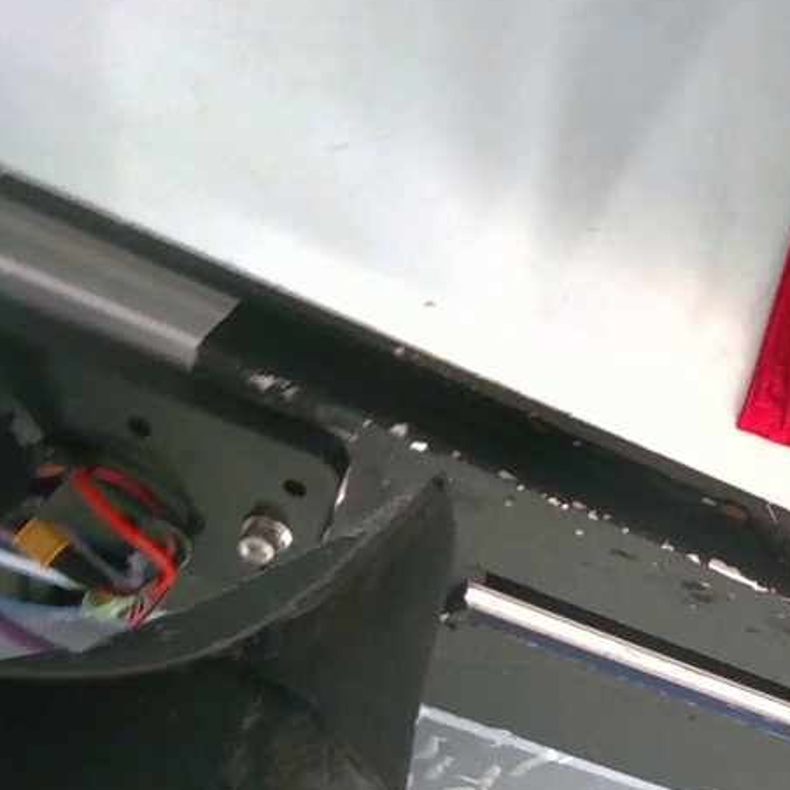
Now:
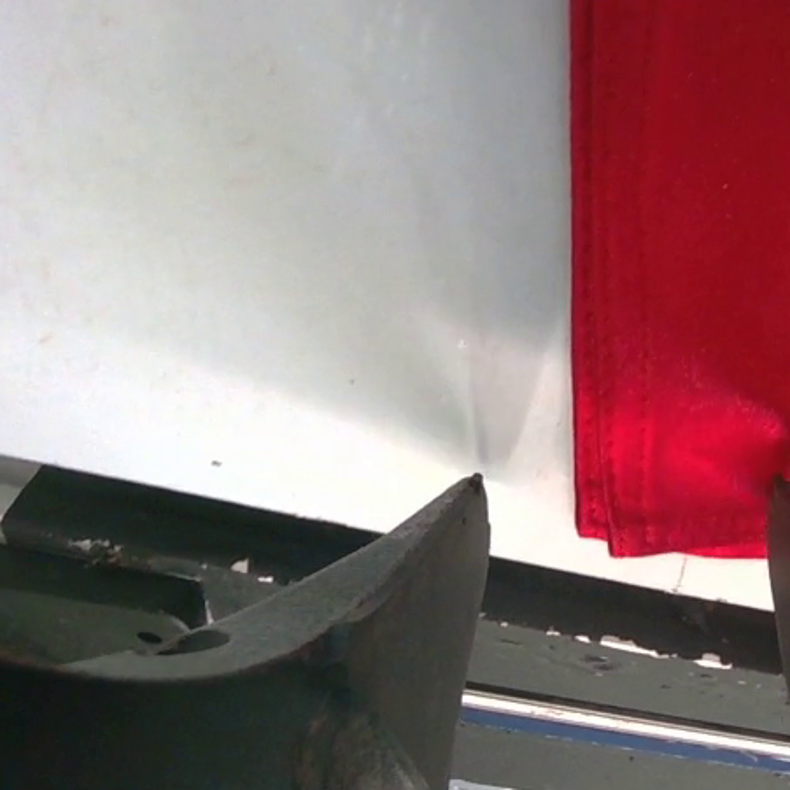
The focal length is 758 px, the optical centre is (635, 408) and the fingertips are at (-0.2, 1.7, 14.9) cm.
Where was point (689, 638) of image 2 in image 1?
[785, 578]
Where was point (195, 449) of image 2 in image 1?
[418, 285]
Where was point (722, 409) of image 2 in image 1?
out of view
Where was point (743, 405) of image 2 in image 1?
out of view
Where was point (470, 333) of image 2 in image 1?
[718, 195]
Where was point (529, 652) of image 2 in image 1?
[636, 569]
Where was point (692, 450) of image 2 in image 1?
out of view
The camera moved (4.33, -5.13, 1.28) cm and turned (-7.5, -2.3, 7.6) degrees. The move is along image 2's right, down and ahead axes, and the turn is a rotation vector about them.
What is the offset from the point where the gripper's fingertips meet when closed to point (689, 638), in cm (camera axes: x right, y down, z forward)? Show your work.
Same point in image 1: (785, 578)
Lens distortion: small
Without the rotation = (785, 578) rotated by (7.5, 2.3, -7.6) degrees = (828, 455)
Disparity in y = 455 − 638 = -183 px
Pixels from centre = 455 − 408 = 47 px
Depth = (focal length × move down − pixels from centre × move ahead) ÷ disparity = (758 × (-5.13) − 47 × 1.28) ÷ (-183) = (-3888.54 − 60.16) ÷ (-183) = -3948.7 ÷ (-183) = 21.6 cm
Right of the camera = (x − centre x) × depth ÷ focal length = (689 − 635) × 21.6 ÷ 758 = 1.5 cm
Down from the camera = (y − centre y) × depth ÷ focal length = (638 − 408) × 21.6 ÷ 758 = 6.6 cm
Offset = (right, down, depth) − fingertips = (1.5, 6.6, 21.6) − (-0.2, 1.7, 14.9) = (1.7, 4.9, 6.7) cm
If I closed now, would that point be between the fingertips? no
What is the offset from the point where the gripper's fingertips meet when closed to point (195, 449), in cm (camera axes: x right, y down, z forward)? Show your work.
Same point in image 1: (418, 285)
Lens distortion: small
Without the rotation = (418, 285) rotated by (7.5, 2.3, -7.6) degrees = (424, 211)
Disparity in y = 211 − 449 = -238 px
Pixels from centre = 211 − 408 = -197 px
Depth = (focal length × move down − pixels from centre × move ahead) ÷ disparity = (758 × (-5.13) − (-197) × 1.28) ÷ (-238) = (-3888.54 − (-252.16)) ÷ (-238) = -3636.38 ÷ (-238) = 15.3 cm
Right of the camera = (x − centre x) × depth ÷ focal length = (195 − 635) × 15.3 ÷ 758 = -8.9 cm
Down from the camera = (y − centre y) × depth ÷ focal length = (449 − 408) × 15.3 ÷ 758 = 0.8 cm
Offset = (right, down, depth) − fingertips = (-8.9, 0.8, 15.3) − (-0.2, 1.7, 14.9) = (-8.7, -0.9, 0.4) cm
If I closed now, would that point be between the fingertips? no
